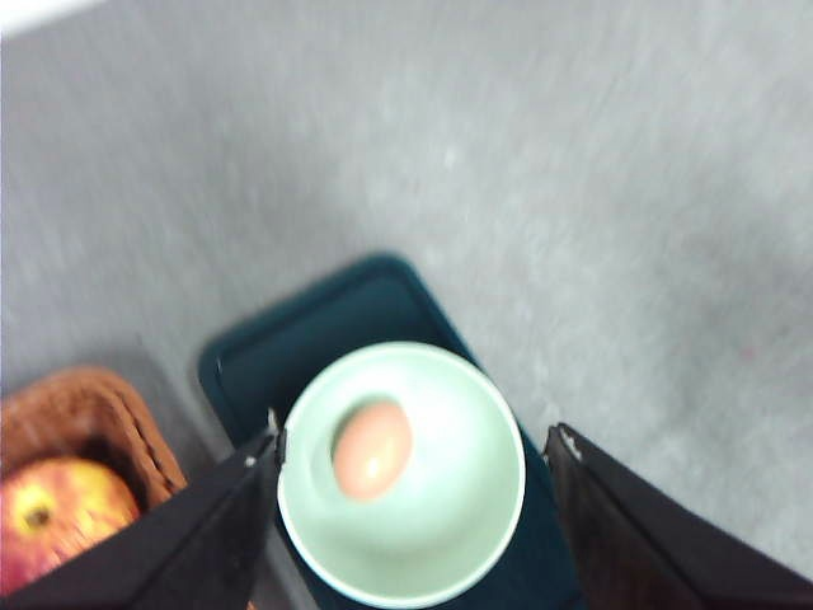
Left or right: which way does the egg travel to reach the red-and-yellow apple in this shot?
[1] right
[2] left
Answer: 2
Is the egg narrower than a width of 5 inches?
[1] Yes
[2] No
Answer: 1
